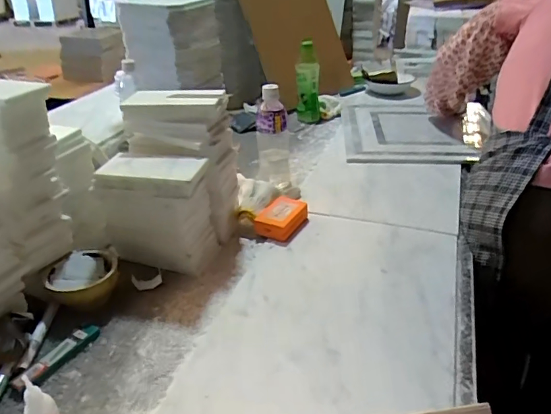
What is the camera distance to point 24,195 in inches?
24.15

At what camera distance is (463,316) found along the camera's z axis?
62.6 centimetres

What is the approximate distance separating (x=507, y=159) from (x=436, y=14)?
1.889m

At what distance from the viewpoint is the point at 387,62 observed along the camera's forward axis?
1.459 meters

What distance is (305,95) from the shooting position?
3.978ft

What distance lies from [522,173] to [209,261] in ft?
1.639

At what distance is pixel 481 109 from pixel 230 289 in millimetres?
859

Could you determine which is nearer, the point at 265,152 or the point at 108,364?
the point at 108,364

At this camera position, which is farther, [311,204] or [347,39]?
[347,39]

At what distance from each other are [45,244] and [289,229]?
372mm

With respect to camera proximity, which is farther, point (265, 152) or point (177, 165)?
point (265, 152)

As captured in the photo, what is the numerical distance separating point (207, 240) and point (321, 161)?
1.292 ft

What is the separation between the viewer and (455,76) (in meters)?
0.978

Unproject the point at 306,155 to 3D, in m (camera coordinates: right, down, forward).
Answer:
(0.071, -0.118, 1.072)

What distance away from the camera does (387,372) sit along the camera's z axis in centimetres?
54.2

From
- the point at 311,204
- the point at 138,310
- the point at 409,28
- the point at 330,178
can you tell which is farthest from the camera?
the point at 409,28

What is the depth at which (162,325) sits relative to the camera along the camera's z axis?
2.060 ft

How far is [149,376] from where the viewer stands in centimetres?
55.7

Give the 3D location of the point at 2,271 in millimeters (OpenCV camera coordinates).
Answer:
(-351, 82, 597)

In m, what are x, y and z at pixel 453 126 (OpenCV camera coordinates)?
(0.461, -0.208, 1.209)

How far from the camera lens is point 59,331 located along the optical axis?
2.034 feet

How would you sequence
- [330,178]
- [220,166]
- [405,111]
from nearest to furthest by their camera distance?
[220,166] → [330,178] → [405,111]

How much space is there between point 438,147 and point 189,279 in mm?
653
